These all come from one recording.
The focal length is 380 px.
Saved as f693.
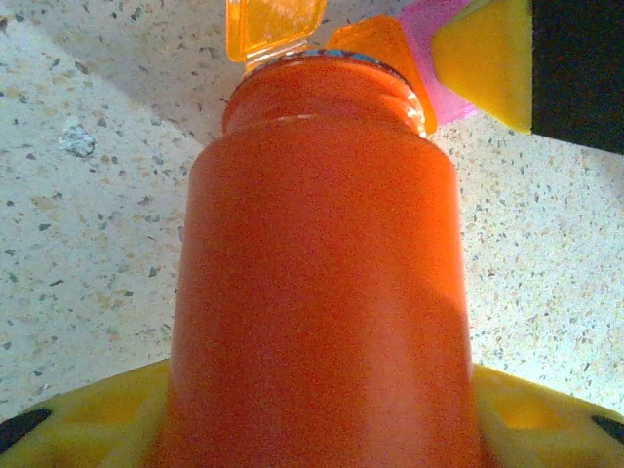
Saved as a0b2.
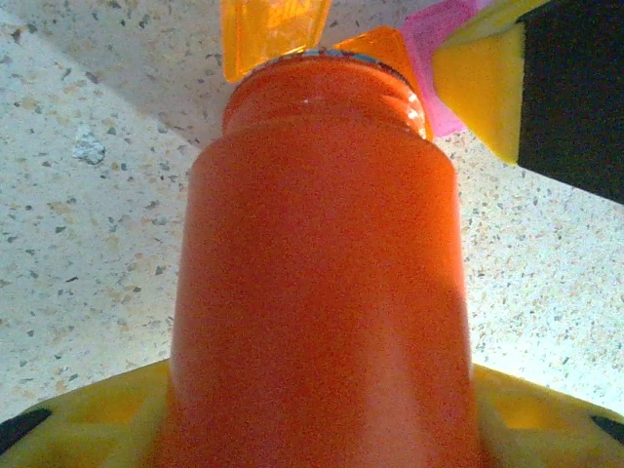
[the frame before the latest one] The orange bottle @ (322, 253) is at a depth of 50 mm.
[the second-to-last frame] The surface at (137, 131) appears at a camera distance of 108 mm.
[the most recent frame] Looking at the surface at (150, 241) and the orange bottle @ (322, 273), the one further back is the surface at (150, 241).
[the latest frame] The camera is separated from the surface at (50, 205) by 106 mm.
